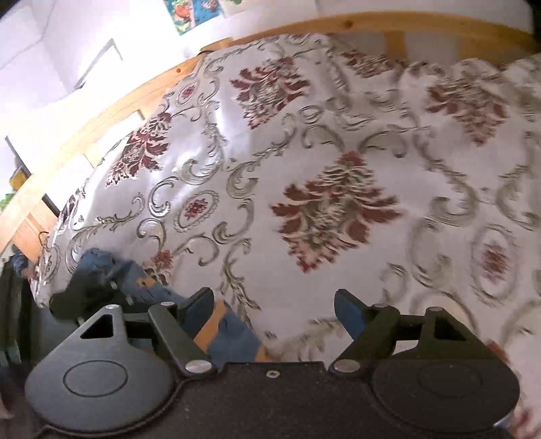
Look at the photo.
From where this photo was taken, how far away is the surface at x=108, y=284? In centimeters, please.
It's roughly 28.4 centimeters from the lens.
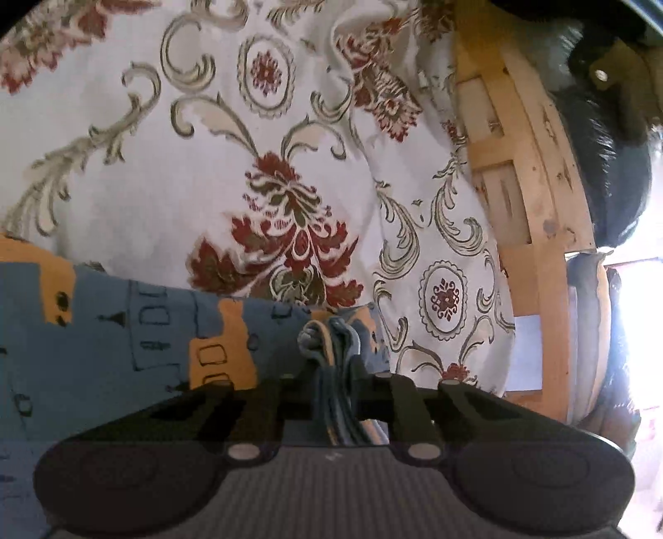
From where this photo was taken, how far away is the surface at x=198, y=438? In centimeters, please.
It's roughly 6.1 centimeters from the lens.
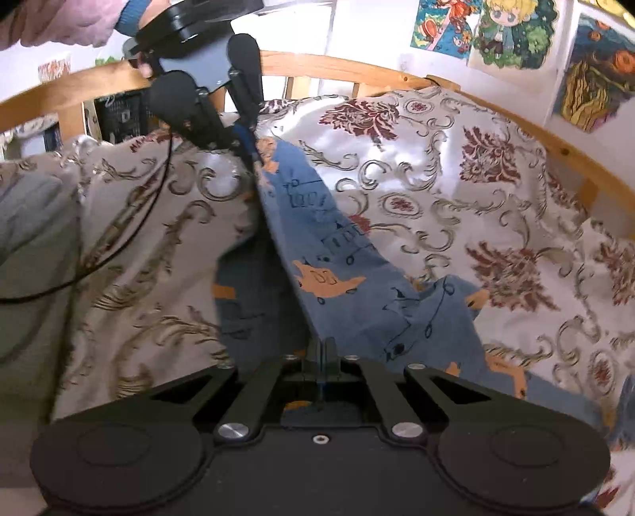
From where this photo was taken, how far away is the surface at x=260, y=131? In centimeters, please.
It's roughly 37.6 centimeters from the lens.
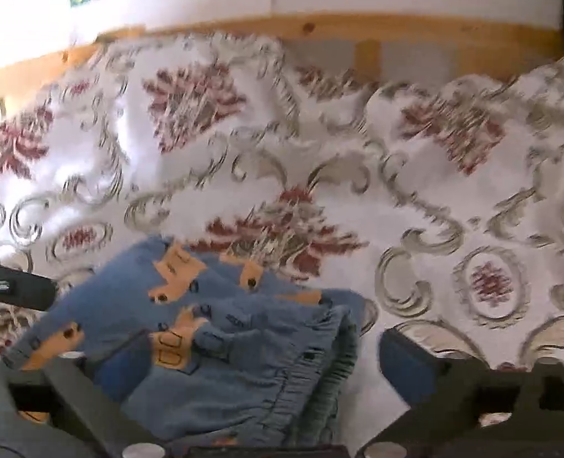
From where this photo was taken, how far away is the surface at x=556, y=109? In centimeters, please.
It's roughly 40.6 centimeters from the lens.
